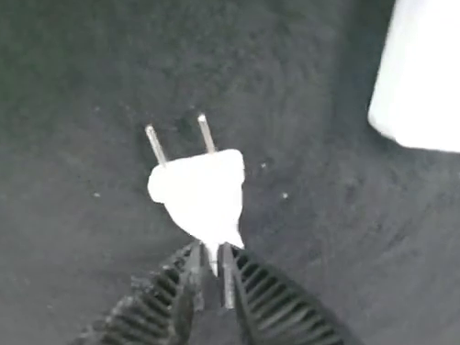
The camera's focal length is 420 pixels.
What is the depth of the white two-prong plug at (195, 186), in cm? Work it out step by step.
Actual size ≈ 2.5 cm
Edges: (168, 210), (238, 151)
Size in pixels = √((238 - 168)² + (210 - 151)²) = 92 px
Depth = focal length · actual size / size in pixels = 420 · 2.5 / 92 = 11.4 cm
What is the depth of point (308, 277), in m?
0.136
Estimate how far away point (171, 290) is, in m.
0.105
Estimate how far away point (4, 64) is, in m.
0.096
